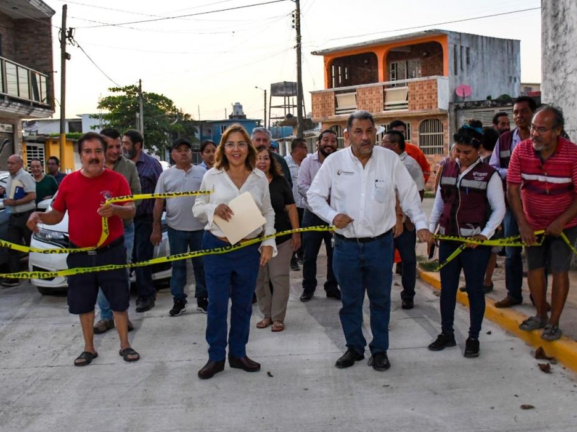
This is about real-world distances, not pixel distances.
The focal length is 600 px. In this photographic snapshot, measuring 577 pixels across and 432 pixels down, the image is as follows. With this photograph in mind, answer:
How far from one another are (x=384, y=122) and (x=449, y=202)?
989 inches

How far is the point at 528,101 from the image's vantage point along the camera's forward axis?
600 centimetres

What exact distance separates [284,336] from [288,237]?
96 cm

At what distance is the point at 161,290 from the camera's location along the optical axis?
824 centimetres

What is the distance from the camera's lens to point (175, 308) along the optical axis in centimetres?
683

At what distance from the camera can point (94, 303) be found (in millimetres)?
5241

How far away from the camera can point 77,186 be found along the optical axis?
16.5ft

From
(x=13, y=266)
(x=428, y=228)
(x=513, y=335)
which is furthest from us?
(x=13, y=266)

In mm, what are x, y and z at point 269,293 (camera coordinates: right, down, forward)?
(-194, 806, 6232)

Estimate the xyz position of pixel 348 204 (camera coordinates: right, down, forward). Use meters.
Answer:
(0.47, -0.09, 4.70)

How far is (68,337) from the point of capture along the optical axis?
19.9 ft

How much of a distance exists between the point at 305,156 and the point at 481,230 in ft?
14.8

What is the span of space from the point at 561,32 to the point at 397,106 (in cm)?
2123

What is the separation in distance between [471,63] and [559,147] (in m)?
26.6

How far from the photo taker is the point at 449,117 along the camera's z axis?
89.6 ft

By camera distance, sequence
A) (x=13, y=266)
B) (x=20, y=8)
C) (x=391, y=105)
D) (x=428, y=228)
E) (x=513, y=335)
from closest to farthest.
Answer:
(x=428, y=228)
(x=513, y=335)
(x=13, y=266)
(x=20, y=8)
(x=391, y=105)

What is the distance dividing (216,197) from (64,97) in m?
21.1

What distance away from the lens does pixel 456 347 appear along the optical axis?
5225 millimetres

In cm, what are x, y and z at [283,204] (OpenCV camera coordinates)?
(-5, -11, 581)

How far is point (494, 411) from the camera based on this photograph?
3915 mm

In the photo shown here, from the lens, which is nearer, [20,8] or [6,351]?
[6,351]

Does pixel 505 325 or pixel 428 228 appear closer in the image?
pixel 428 228

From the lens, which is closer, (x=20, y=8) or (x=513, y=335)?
(x=513, y=335)
